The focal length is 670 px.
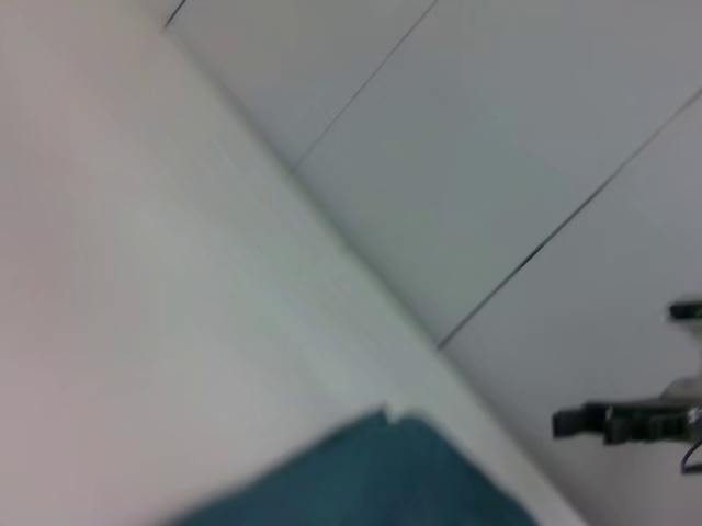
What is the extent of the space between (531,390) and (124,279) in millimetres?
605

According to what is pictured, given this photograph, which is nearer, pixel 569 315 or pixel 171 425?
pixel 171 425

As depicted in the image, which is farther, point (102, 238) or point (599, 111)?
point (599, 111)

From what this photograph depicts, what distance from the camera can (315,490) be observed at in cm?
45.6

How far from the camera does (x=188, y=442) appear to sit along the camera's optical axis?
16.68 inches

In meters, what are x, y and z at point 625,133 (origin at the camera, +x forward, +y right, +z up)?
(0.891, 0.372, 0.178)

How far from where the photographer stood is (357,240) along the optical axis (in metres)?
1.05

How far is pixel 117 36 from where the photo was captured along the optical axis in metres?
1.14

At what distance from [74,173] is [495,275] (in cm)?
58.1

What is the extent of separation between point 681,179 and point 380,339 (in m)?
0.44

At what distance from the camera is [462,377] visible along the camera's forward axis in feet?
3.17

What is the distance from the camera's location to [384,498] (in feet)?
1.64

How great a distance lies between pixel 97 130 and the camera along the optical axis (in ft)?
2.44

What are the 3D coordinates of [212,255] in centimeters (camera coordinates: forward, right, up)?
(70.0, -13.8, 1.2)

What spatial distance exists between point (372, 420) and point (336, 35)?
700 mm

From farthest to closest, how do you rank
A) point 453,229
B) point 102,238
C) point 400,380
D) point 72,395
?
point 453,229, point 400,380, point 102,238, point 72,395

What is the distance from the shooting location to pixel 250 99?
1155 mm
